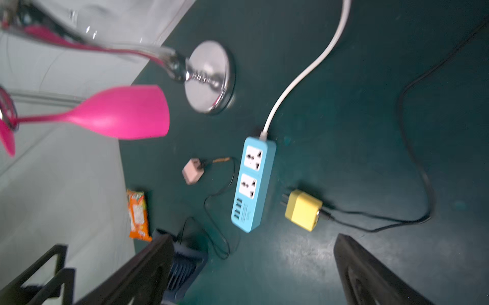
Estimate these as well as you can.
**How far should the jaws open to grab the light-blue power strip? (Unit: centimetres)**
Just about 5.6 centimetres.

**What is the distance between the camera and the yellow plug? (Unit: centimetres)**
Around 25.7 centimetres.

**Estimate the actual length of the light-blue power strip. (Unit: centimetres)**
around 15.9 centimetres

